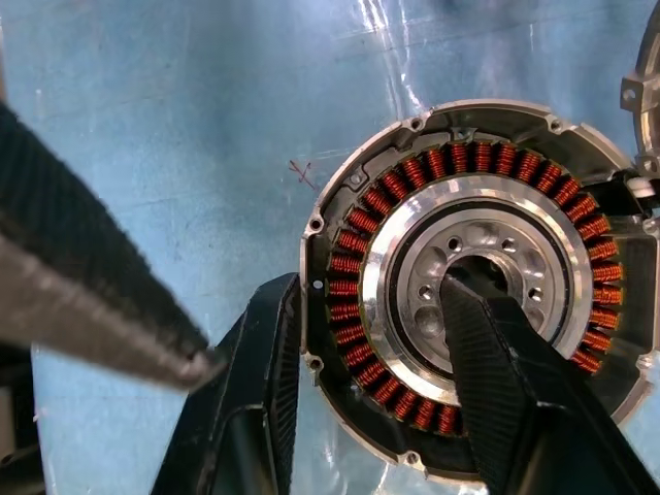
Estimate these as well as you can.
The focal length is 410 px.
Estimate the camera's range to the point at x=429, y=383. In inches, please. 3.9 inches
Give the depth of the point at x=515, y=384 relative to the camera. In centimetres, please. 6.1 centimetres
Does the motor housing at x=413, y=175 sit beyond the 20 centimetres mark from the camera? No
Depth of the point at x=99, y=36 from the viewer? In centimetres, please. 15.0 centimetres
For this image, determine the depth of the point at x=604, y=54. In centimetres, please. 12.1 centimetres
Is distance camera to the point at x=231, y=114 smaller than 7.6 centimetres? No
